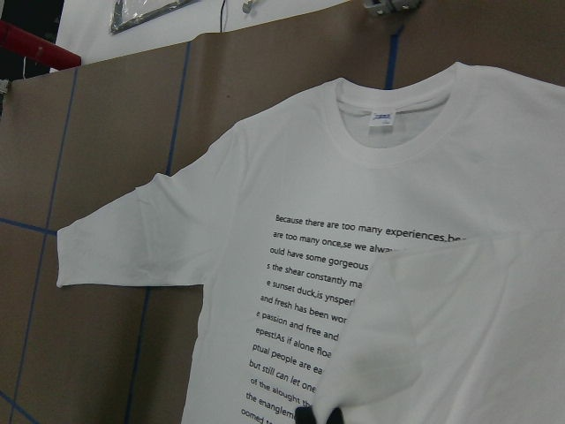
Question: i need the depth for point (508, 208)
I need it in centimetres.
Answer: 41.4 centimeters

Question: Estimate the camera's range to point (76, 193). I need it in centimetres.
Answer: 89.3 centimeters

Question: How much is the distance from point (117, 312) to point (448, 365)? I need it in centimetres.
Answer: 58.4 centimeters

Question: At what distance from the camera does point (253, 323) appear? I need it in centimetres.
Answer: 57.0 centimeters

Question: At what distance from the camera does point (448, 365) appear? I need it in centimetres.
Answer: 40.3 centimeters

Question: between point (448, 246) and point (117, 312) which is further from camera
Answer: Point (117, 312)

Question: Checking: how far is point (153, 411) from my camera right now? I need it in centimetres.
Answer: 65.9 centimeters

